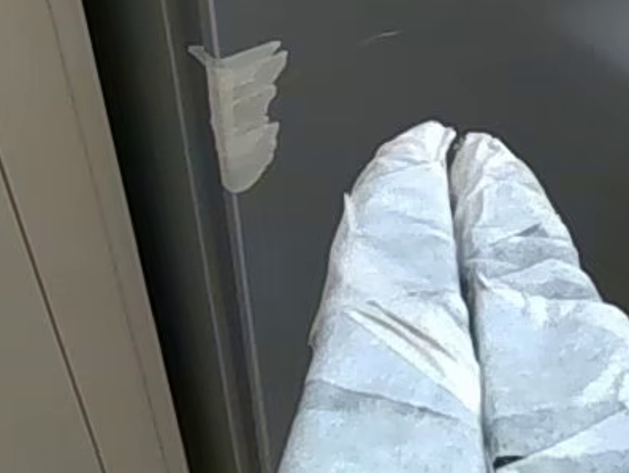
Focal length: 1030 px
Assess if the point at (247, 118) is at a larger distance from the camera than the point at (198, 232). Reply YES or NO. NO
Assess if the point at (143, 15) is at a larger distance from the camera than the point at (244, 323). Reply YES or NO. NO
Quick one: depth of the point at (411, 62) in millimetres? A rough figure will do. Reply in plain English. The z-distance from the camera to the point at (411, 62) is 604 mm.
